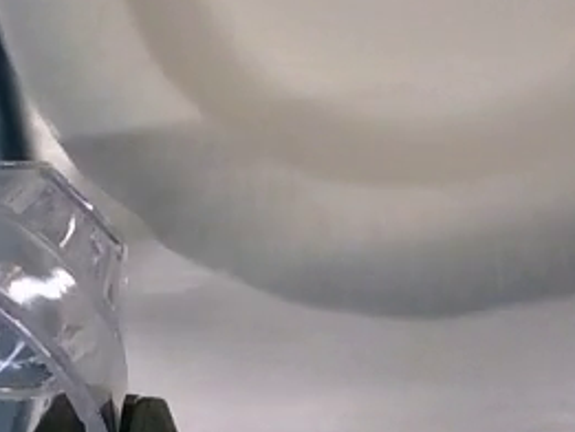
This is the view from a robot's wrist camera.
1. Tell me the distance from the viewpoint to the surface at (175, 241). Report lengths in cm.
approximately 22.4 centimetres
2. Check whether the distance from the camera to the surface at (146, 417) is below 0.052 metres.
no
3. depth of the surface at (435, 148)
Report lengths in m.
approximately 0.236 metres
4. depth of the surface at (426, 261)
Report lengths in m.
approximately 0.224 metres
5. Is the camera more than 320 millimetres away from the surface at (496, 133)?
no
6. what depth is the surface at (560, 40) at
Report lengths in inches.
approximately 9.2 inches
